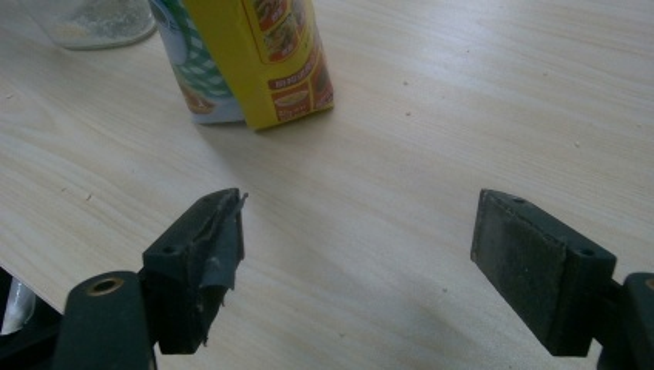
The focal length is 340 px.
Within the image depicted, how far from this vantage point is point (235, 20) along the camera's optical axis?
0.362 feet

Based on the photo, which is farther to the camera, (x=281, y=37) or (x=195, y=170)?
(x=195, y=170)

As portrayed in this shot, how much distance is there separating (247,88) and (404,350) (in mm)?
123

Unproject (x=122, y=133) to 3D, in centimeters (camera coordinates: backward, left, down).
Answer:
(-18.7, 11.4, -3.0)

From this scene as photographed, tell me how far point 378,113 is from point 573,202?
0.338 ft

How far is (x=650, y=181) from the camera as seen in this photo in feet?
0.52

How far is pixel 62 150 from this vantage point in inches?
7.22

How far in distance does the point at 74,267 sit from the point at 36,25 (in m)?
0.21

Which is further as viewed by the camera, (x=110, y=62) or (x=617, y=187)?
(x=110, y=62)

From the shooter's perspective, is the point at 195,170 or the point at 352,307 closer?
the point at 352,307

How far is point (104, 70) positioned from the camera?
0.21 meters

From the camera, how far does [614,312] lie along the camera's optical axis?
0.207 feet

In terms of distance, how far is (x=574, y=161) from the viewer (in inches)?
6.50

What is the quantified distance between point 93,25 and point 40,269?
0.17 meters

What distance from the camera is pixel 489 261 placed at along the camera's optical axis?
0.09 m

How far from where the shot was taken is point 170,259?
2.54 inches

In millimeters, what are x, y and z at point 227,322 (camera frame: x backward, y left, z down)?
(-135, 40, 55)

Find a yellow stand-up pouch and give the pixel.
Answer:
(256, 63)
